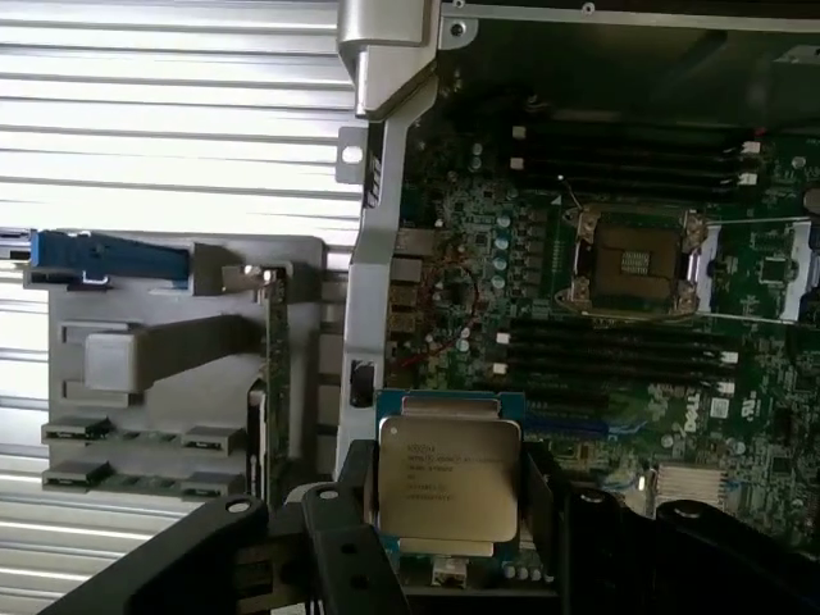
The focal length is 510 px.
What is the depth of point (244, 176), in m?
0.380
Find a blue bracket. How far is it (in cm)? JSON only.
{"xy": [95, 256], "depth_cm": 25.5}
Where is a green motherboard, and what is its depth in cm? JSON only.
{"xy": [670, 390], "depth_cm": 34.9}
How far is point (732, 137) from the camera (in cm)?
33.1
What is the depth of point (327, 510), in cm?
9.6
